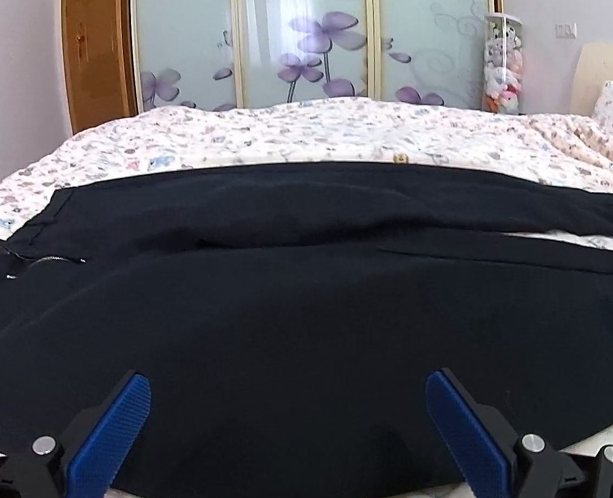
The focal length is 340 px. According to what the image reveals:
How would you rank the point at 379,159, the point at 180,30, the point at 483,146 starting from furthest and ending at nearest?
the point at 180,30, the point at 483,146, the point at 379,159

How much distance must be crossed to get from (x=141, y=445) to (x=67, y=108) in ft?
10.956

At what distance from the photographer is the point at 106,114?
2.132 m

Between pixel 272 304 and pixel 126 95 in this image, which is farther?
pixel 126 95

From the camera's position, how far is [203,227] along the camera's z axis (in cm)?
24.3

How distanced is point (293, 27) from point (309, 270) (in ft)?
6.825

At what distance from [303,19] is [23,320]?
2154 mm

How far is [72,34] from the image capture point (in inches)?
76.66

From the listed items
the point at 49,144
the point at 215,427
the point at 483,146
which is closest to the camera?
the point at 215,427

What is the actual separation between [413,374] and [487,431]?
76 mm

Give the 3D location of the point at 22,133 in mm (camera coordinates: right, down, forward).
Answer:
(-2123, -958, 1753)

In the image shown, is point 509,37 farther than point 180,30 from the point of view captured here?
No

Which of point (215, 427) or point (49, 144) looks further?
point (49, 144)

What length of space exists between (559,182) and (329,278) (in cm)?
57.5

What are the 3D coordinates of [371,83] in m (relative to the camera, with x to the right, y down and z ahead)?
(0.417, -1.057, 1.924)

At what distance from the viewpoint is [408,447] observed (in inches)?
4.44

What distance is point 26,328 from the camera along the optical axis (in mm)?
147

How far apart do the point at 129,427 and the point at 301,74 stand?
2157 mm

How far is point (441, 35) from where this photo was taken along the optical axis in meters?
1.733

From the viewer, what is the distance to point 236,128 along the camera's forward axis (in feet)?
2.666

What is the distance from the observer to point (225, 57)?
1.837m

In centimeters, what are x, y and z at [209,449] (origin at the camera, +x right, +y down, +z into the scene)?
(-3.8, 7.8, 11.0)

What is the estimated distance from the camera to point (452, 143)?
27.18 inches
